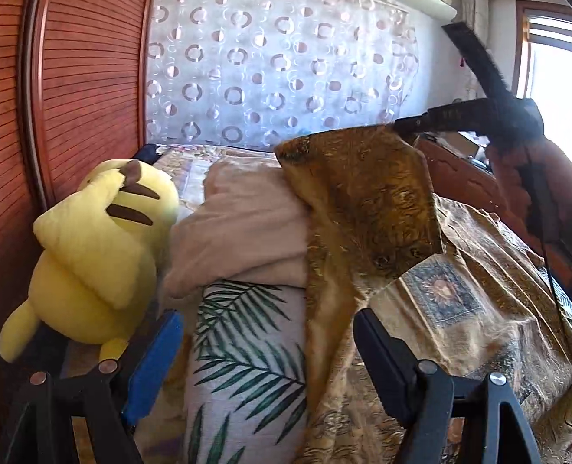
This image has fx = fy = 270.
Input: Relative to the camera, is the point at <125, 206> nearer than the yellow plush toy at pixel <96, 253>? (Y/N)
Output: N
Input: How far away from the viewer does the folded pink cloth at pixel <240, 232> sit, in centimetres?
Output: about 25.3 centimetres
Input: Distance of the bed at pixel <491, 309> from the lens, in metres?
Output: about 0.252 metres
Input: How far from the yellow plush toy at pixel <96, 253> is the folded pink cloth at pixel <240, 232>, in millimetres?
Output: about 206 millimetres
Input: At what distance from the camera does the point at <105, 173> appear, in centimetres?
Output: about 36.3 centimetres
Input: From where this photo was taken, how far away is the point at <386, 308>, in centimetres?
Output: about 23.5 centimetres
